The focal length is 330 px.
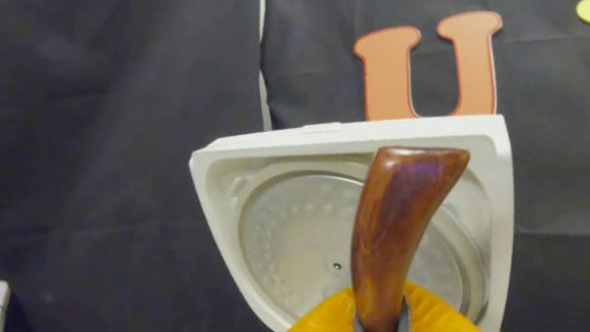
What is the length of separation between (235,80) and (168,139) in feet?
0.71

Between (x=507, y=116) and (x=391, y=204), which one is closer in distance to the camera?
(x=391, y=204)

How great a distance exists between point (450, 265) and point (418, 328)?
5.5 centimetres

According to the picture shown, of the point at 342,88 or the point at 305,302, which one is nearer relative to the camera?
the point at 305,302

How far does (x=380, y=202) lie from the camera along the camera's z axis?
0.09 meters

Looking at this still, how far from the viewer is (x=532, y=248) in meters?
0.42

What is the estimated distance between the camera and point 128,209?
26.23 inches

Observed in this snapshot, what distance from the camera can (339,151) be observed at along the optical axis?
142 millimetres

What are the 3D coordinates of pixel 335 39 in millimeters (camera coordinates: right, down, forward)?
(77, -314, 662)

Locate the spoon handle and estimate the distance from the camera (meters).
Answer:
(394,220), 0.085 meters

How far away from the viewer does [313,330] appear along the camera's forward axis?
97mm

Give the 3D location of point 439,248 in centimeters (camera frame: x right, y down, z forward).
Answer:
(6.5, 4.5, 13.7)

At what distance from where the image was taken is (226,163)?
0.654 feet

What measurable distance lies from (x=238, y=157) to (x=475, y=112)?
0.46m

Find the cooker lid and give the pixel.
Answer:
[292,230]

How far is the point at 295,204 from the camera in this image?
7.18 inches

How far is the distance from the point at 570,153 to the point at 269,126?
644 millimetres

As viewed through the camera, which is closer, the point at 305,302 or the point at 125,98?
the point at 305,302

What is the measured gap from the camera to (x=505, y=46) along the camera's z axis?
0.43 meters
